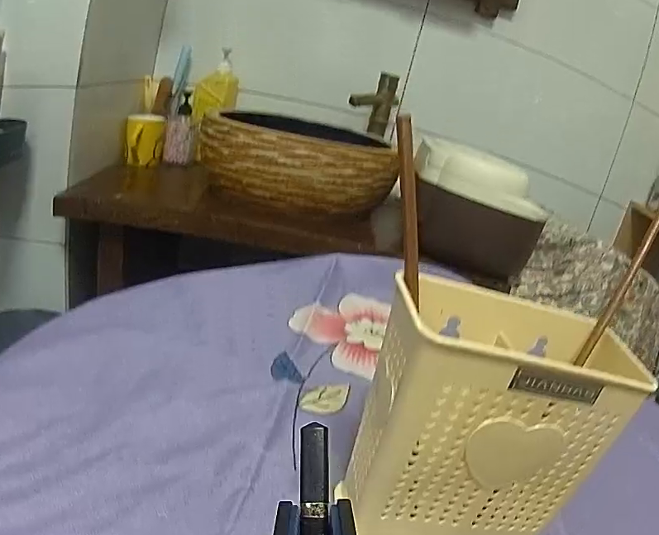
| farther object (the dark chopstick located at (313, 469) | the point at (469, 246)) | the point at (469, 246) |
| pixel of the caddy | (488, 444) |
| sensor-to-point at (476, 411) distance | 0.219 metres |
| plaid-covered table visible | false |
